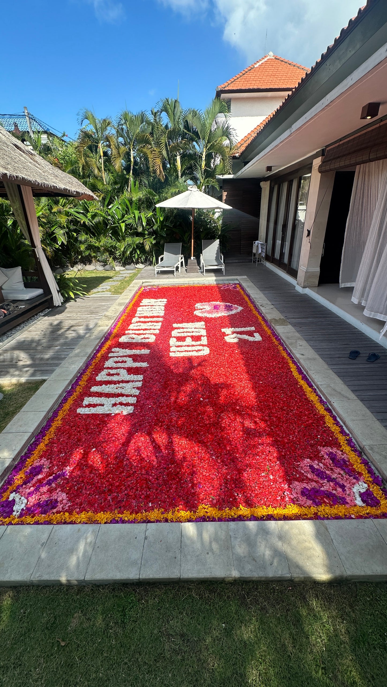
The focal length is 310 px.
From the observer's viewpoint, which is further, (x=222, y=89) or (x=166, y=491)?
(x=222, y=89)

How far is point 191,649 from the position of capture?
5.51ft

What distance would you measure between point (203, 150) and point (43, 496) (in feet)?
45.8

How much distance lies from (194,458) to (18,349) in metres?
3.96

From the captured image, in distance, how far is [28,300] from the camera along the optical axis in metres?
6.99

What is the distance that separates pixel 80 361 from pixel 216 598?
365 cm

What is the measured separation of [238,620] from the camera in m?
1.79

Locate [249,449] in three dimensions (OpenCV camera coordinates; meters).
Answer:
(0.54, 1.03, 2.98)

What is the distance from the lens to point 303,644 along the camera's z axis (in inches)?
66.5

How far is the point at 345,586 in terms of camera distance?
1.95 m

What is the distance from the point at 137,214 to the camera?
11.5m

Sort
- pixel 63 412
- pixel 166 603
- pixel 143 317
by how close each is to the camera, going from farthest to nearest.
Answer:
pixel 143 317 > pixel 63 412 > pixel 166 603

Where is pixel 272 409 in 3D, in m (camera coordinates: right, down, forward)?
(0.91, 0.76, 3.56)

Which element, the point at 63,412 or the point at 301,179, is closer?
the point at 63,412

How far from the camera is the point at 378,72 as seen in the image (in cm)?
294

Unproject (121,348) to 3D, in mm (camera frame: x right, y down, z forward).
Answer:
(-1247, 88, 5312)

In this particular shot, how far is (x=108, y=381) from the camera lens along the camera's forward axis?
4.29m

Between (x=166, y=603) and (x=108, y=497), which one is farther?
(x=108, y=497)

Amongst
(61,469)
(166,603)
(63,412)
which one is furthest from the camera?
(63,412)

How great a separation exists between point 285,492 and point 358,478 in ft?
2.22

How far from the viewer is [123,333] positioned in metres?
5.96

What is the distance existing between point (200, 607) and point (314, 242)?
24.3ft

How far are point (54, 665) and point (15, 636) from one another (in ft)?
0.97
